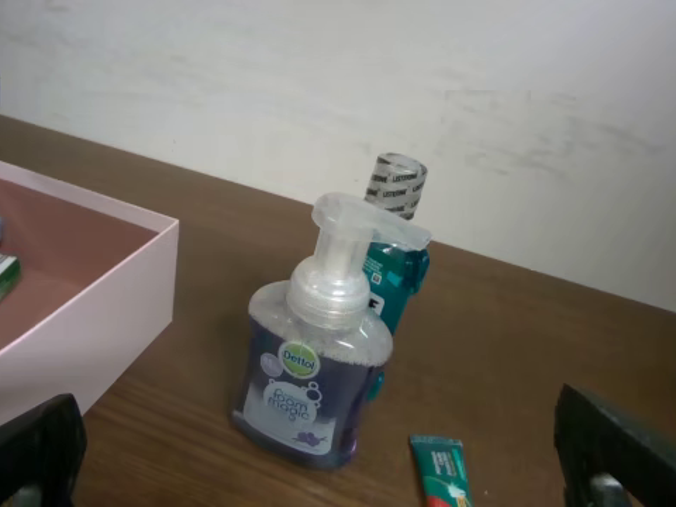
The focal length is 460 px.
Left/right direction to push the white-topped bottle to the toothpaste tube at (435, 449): right.
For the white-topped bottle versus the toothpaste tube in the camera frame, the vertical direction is up.
